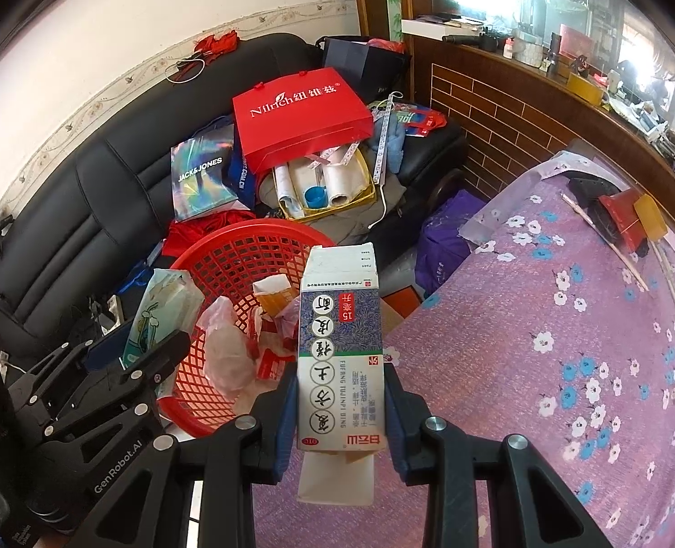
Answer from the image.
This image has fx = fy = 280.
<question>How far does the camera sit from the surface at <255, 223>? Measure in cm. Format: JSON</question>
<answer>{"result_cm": 26.0}</answer>
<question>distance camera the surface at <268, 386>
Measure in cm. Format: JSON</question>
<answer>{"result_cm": 24.6}</answer>
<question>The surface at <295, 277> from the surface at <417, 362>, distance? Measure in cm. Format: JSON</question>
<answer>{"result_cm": 16.3}</answer>
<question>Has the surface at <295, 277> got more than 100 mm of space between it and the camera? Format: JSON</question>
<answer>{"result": true}</answer>
